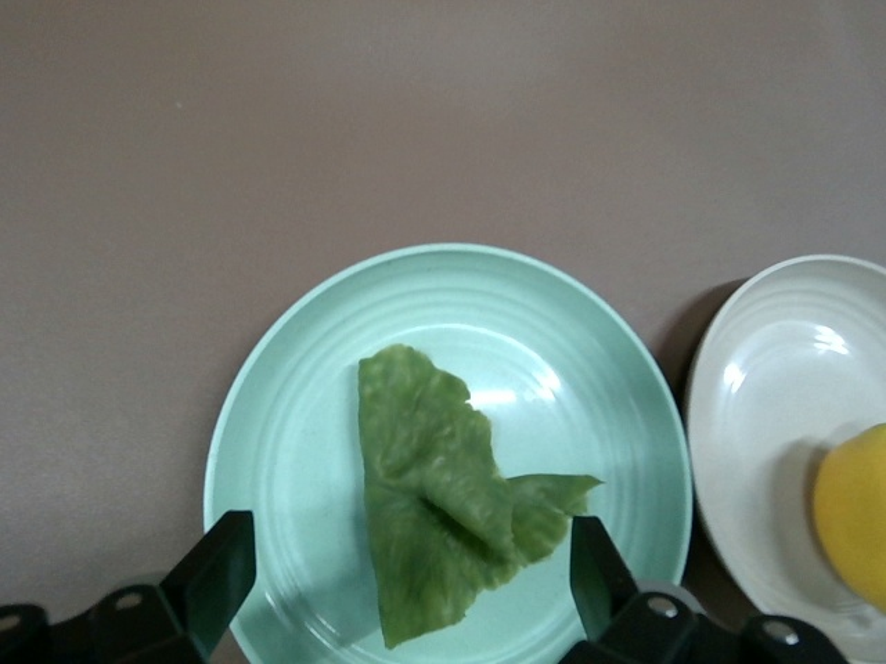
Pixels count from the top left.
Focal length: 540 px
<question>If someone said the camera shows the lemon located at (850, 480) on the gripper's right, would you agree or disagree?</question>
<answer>agree</answer>
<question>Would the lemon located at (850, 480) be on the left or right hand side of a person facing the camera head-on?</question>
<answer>left</answer>
